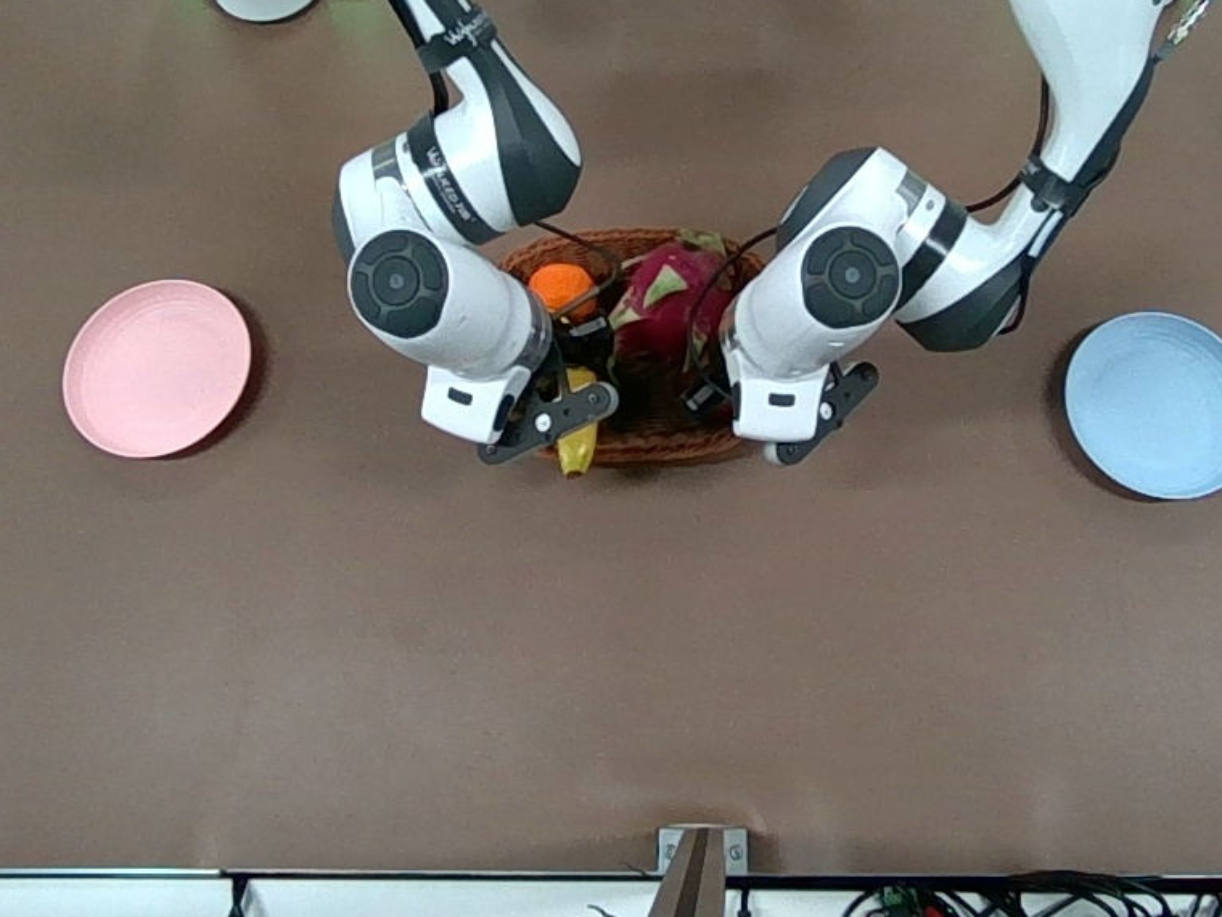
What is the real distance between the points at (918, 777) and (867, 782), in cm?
4.8
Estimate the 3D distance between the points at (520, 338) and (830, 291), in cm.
23.7
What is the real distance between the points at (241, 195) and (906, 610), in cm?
86.2
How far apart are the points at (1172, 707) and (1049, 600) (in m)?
0.144
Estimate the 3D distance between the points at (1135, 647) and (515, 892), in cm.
62.4
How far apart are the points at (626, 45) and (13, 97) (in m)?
0.731
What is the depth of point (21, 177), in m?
1.218
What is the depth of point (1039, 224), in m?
0.757
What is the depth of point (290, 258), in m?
1.183
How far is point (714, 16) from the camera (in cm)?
127.2
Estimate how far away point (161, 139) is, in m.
1.235
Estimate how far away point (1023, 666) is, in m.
1.016
